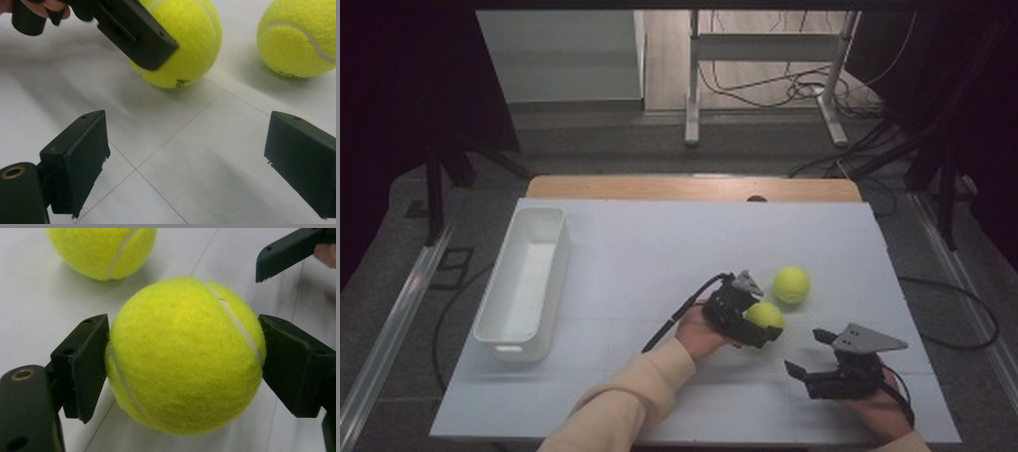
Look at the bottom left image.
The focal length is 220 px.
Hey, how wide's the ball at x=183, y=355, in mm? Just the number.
62
